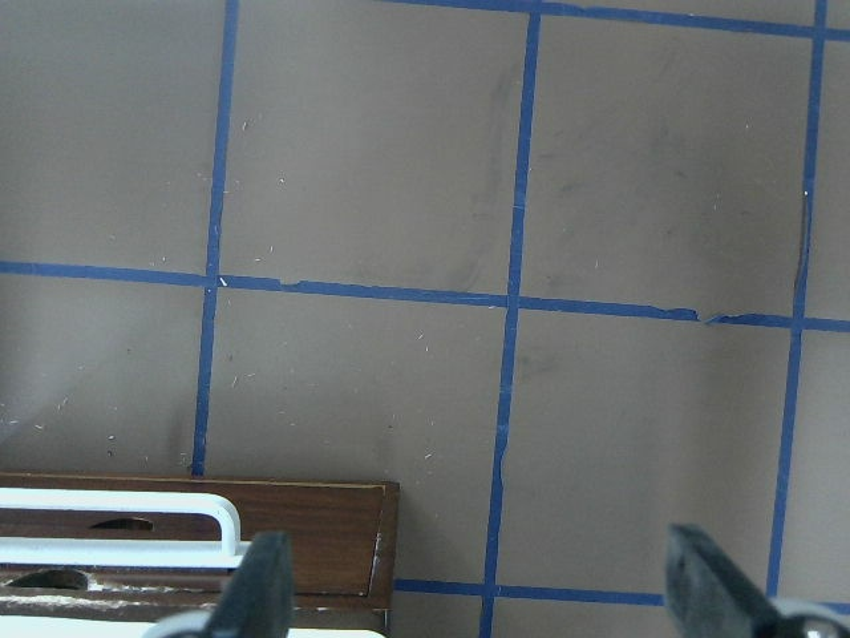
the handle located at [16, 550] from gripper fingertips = 34.1 centimeters.
